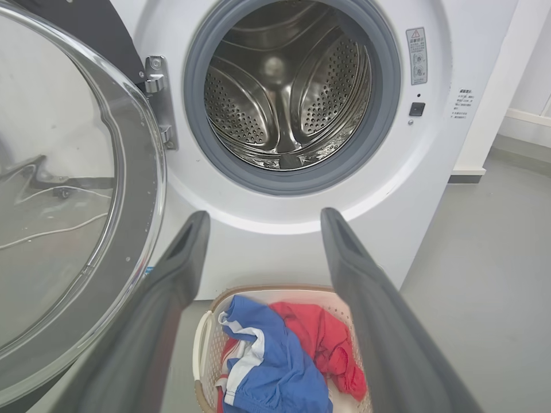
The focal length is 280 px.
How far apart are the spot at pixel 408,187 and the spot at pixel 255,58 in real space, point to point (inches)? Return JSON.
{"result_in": 20}
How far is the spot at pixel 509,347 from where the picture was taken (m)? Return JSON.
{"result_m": 0.62}
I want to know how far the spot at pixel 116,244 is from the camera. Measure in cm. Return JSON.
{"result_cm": 34}
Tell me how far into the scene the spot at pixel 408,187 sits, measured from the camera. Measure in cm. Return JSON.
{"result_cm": 52}
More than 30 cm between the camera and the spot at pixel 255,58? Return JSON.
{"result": true}
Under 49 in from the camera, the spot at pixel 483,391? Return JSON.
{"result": true}
